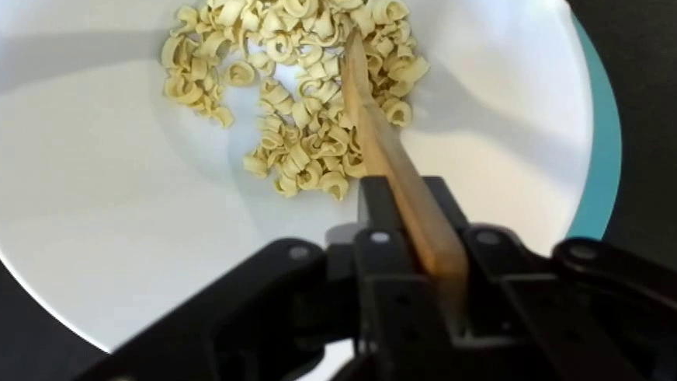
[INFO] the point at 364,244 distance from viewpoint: 12.4cm.
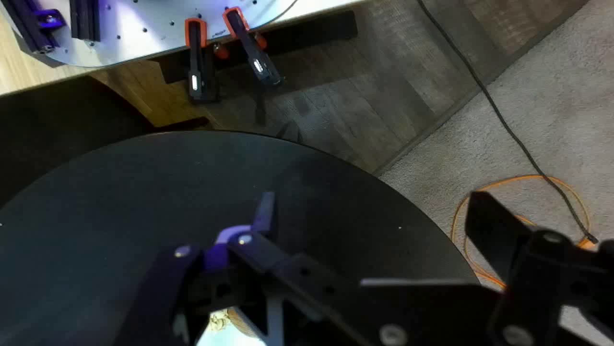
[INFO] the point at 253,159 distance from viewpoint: 56.1cm.
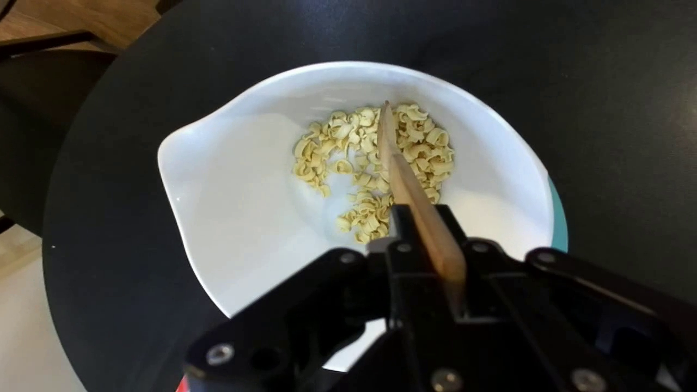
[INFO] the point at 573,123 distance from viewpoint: 42.6cm.
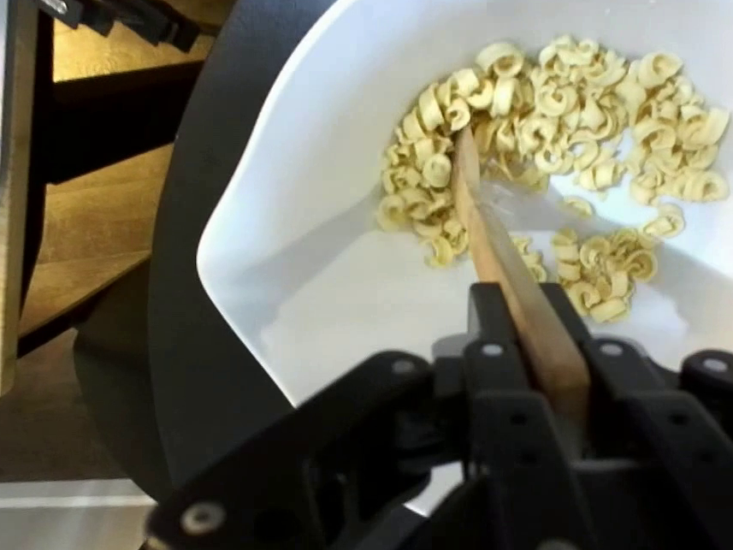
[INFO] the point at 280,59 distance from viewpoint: 41.2cm.
